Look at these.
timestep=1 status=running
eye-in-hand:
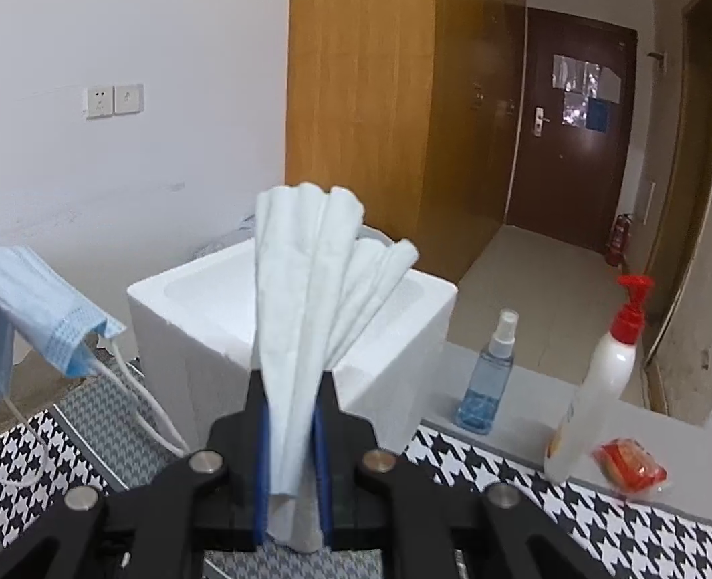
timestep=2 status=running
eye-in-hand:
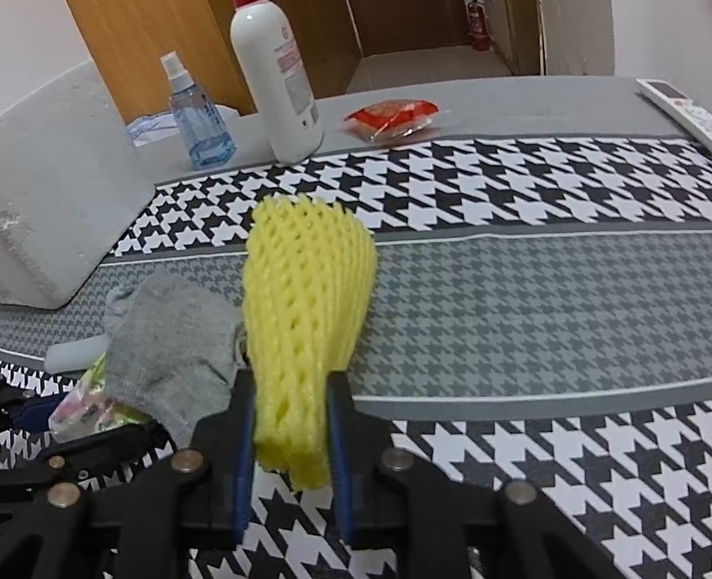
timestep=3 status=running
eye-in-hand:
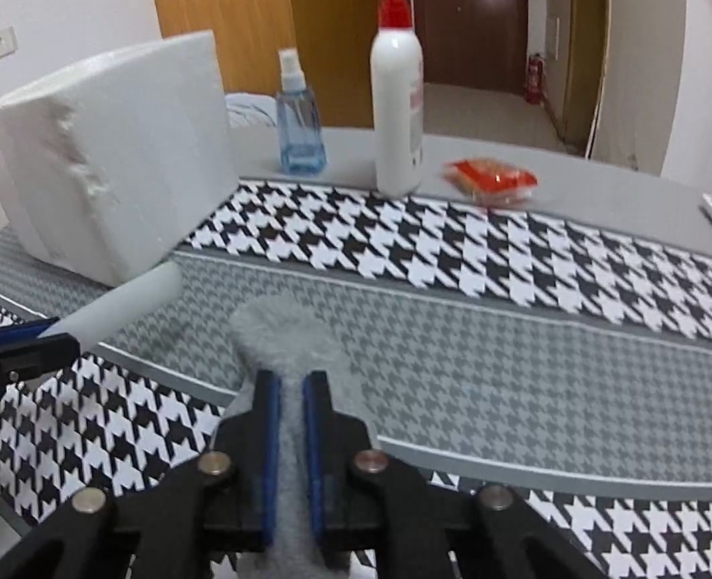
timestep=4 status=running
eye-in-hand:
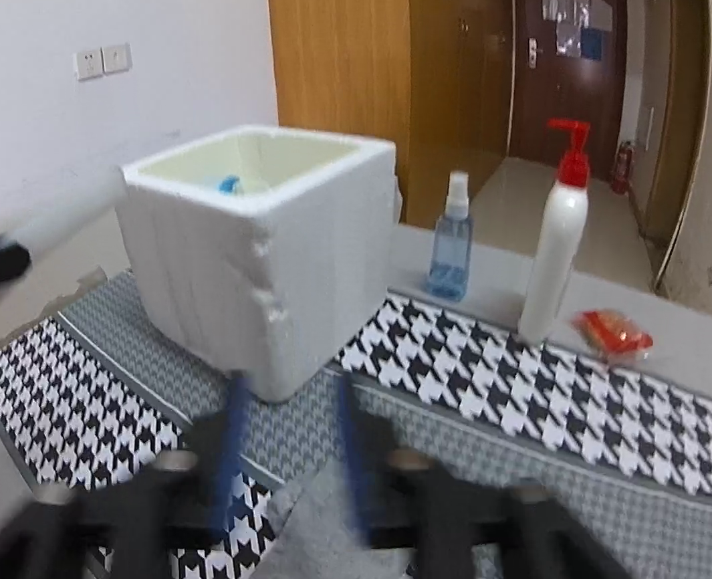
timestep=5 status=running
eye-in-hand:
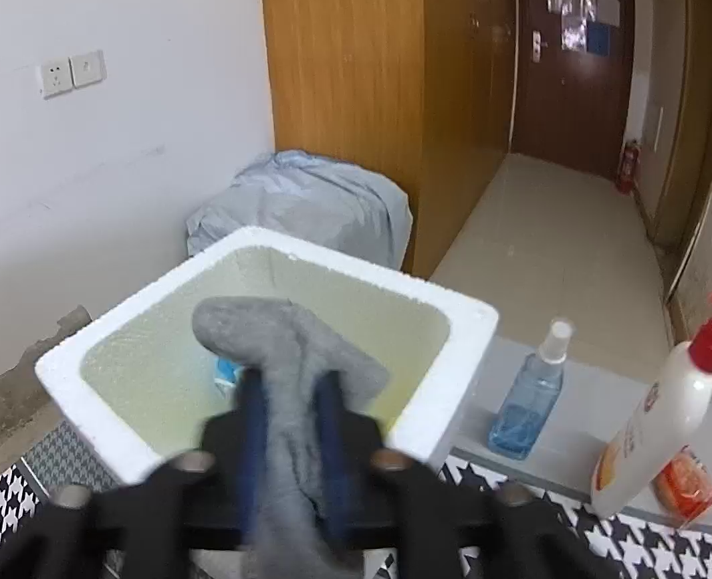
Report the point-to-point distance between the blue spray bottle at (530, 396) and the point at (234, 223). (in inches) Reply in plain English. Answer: The straight-line distance between the blue spray bottle at (530, 396) and the point at (234, 223) is 40.3 inches.
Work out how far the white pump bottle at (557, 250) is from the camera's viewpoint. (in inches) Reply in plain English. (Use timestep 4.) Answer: The z-distance from the camera to the white pump bottle at (557, 250) is 12.2 inches.
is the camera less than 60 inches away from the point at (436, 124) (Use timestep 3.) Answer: No.
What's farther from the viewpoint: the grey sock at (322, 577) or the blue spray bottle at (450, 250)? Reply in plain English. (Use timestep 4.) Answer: When the grey sock at (322, 577) and the blue spray bottle at (450, 250) are compared by camera distance, the farther is the blue spray bottle.
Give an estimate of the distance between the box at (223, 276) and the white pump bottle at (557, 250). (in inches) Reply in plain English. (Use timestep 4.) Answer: The direct distance between the box at (223, 276) and the white pump bottle at (557, 250) works out to 10.2 inches.
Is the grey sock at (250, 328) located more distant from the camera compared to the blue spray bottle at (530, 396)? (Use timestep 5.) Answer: No.
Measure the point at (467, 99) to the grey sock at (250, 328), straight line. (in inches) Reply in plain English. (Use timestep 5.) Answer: The estimated distance from the grey sock at (250, 328) to the point at (467, 99) is 72.1 inches.
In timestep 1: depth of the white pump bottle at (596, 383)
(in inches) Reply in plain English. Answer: The white pump bottle at (596, 383) appears at a camera distance of 11.3 inches.
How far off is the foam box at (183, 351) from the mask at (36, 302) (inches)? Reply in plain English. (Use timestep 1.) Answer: Going straight from the mask at (36, 302) to the foam box at (183, 351) covers 4.3 inches.
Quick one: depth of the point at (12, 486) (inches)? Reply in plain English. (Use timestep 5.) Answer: In camera coordinates, the point at (12, 486) has a depth of 9.3 inches.
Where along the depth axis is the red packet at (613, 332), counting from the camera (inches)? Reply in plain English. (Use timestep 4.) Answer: The range from the camera to the red packet at (613, 332) is 13.5 inches.
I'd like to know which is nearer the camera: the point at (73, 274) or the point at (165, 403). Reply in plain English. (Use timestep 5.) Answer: Comparing the point at (73, 274) with the point at (165, 403), the nearer to the camera is the point at (165, 403).
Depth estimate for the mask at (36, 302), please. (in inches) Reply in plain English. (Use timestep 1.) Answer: The mask at (36, 302) lies at roughly 4.9 inches from the camera.
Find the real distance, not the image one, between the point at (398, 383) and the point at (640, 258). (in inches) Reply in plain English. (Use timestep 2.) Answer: As the crow flies, the point at (398, 383) to the point at (640, 258) is 6.2 inches.
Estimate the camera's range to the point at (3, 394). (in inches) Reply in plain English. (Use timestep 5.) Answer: Relative to the camera, the point at (3, 394) sits at a depth of 30.1 inches.
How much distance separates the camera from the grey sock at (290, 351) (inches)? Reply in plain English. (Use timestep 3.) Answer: The grey sock at (290, 351) sits 5.3 inches from the camera.
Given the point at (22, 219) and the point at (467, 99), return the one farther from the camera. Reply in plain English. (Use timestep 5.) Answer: Seen from the camera, of the point at (22, 219) and the point at (467, 99) the further one is the point at (467, 99).
